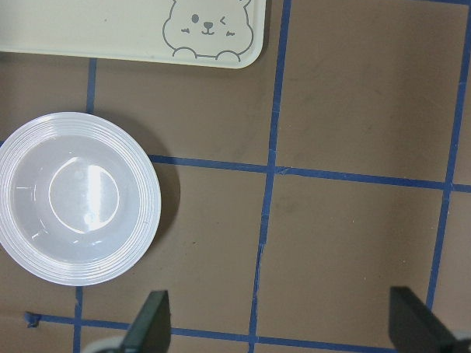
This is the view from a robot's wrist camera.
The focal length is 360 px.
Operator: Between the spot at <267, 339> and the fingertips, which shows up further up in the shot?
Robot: the fingertips
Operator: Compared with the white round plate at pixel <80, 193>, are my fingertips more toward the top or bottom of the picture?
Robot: bottom
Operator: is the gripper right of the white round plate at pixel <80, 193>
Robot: yes
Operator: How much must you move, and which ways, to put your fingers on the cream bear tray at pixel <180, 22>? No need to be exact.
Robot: left 10 cm; up 21 cm; forward 33 cm
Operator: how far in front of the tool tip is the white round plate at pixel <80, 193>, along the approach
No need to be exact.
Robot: approximately 32 cm
